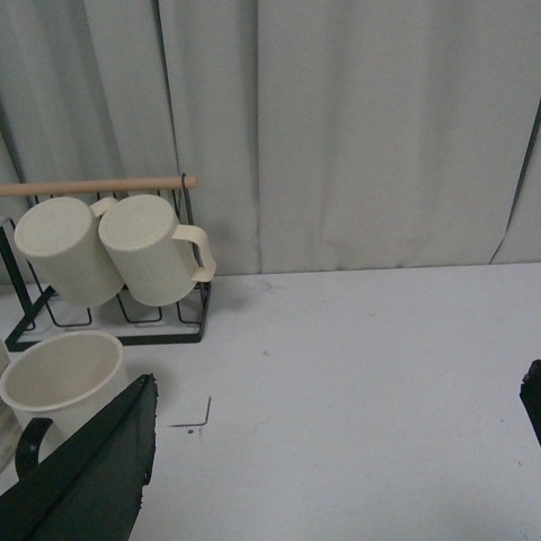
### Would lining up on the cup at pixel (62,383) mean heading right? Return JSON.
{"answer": false}

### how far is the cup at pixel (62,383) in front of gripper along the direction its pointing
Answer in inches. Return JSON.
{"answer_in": 9.1}

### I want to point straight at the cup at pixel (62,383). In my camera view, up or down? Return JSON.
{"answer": "down"}

